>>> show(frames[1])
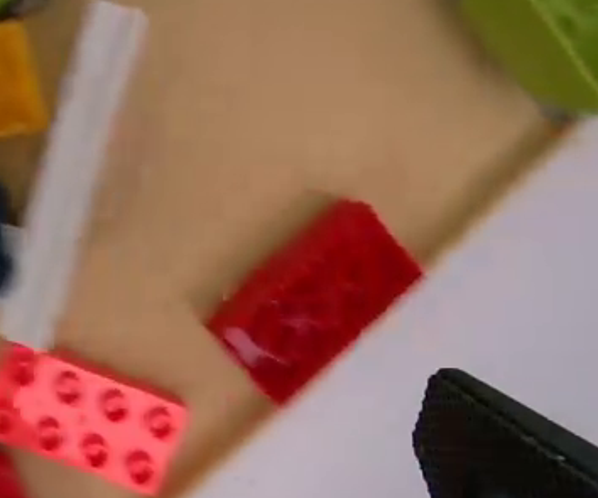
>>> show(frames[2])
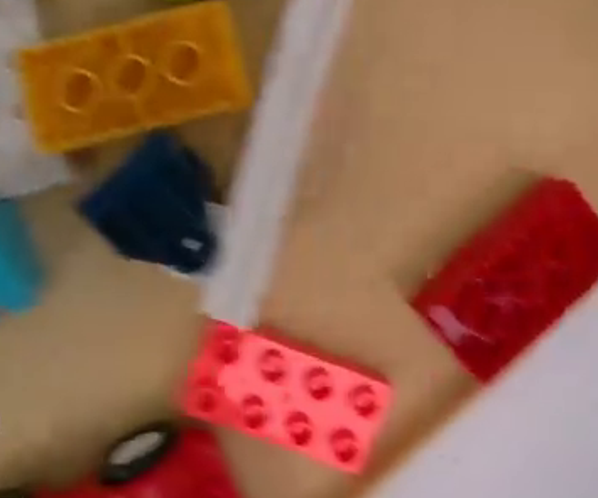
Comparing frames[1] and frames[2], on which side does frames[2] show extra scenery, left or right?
Left.
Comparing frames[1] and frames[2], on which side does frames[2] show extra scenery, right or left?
Left.
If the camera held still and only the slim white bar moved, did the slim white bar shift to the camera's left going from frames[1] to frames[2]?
No.
